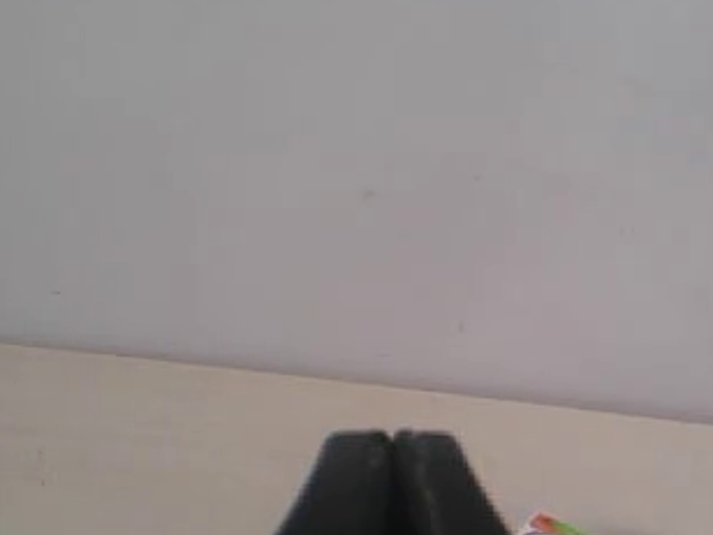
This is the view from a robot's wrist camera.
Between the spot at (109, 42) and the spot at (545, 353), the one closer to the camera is the spot at (109, 42).
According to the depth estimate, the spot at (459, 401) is 29.3 in from the camera.
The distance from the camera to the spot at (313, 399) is 27.6 in.
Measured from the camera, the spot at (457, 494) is 4.0 in away.
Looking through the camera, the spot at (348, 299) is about 28.3 in away.
